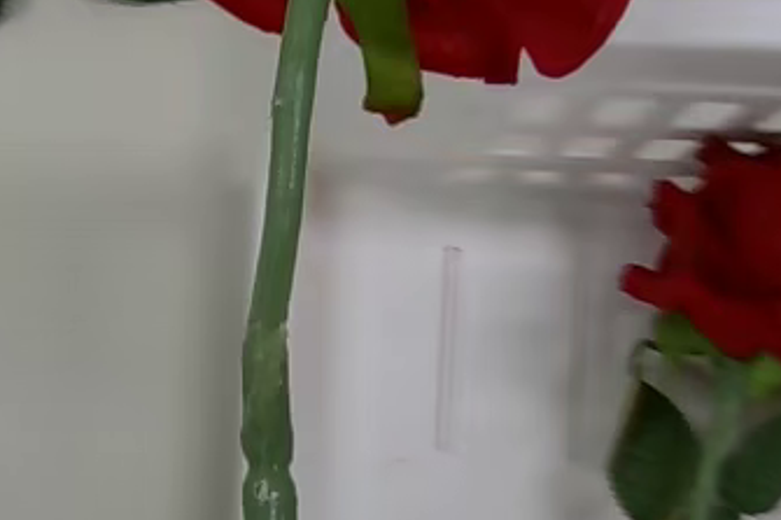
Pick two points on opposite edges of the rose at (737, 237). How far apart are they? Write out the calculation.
True size ≈ 6.1 cm
Opposite edges: (727, 356), (745, 152)
Size in pixels = √((745 - 727)² + (356 - 152)²) = 205 px
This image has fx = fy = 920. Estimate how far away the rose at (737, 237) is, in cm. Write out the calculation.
Depth = focal length × true size / size in pixels = 920 × 6.1 / 205 = 27.4 cm
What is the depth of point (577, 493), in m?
0.327
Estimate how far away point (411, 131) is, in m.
0.335
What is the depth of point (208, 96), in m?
0.357
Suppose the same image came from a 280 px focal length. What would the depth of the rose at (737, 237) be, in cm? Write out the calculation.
Depth = focal length × true size / size in pixels = 280 × 6.1 / 205 = 8.3 cm
